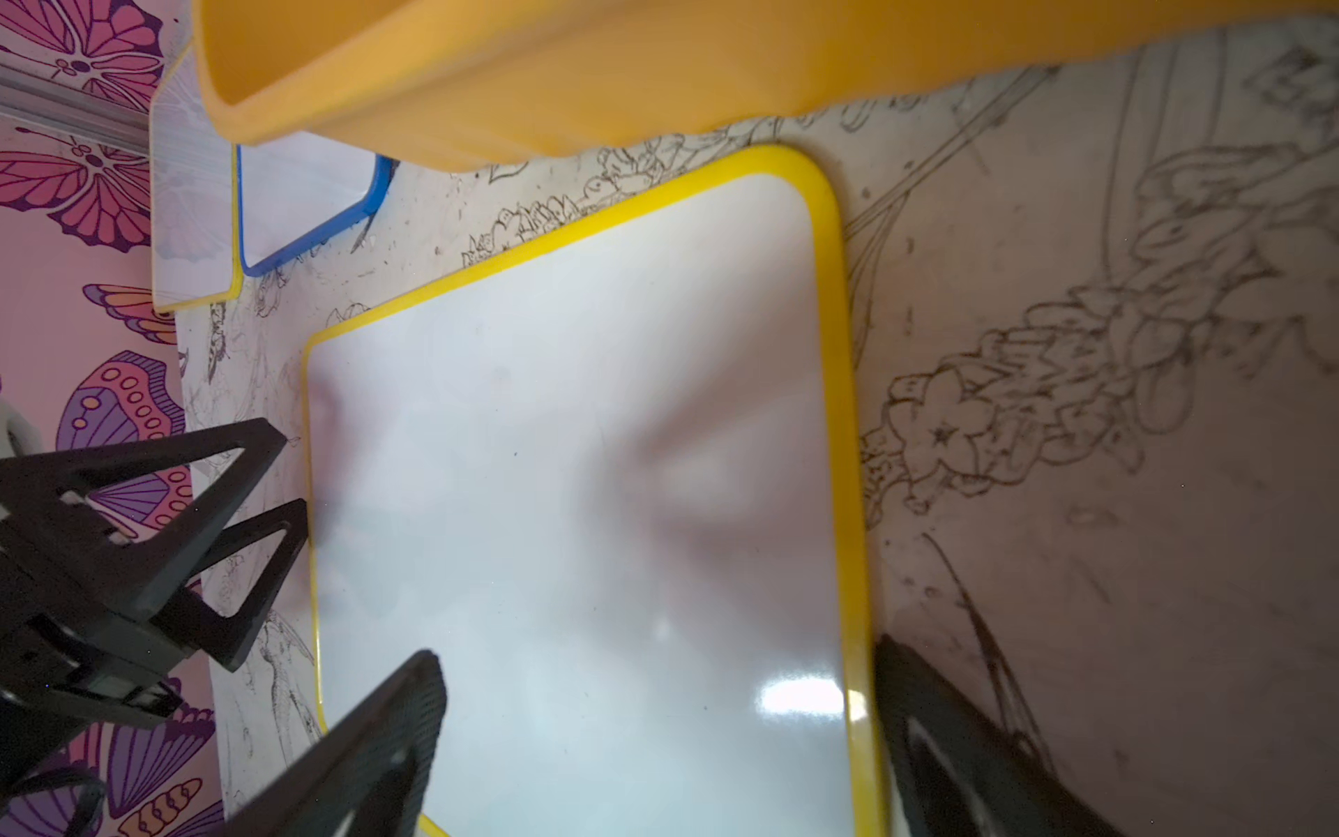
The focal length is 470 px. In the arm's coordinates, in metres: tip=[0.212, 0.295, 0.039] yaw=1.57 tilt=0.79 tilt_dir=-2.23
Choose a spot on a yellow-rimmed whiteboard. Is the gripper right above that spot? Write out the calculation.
Yellow-rimmed whiteboard: at (583, 423)
Where the gripper would land: (734, 625)
Offset right in the picture ≈ -0.052 m
Offset up in the picture ≈ 0.046 m
Picture right, in the arm's axes = (cos(yaw), sin(yaw)) = (cos(1.57), sin(1.57)) = (0.001, 1.000)
Picture up, in the arm's axes = (-sin(yaw), cos(yaw)) = (-1.000, 0.001)
Move = offset right · picture right + offset up · picture up = -0.052 · (0.001, 1.000) + 0.046 · (-1.000, 0.001) = (-0.046, -0.052) m
Goal = tip + move = (0.212, 0.295) + (-0.046, -0.052) = (0.166, 0.243) m
Length of the move = √((-0.046)² + (-0.052)²) = 0.069 m
Lined up (within 0.02 m)? 0.069 ≥ 0.02, so no
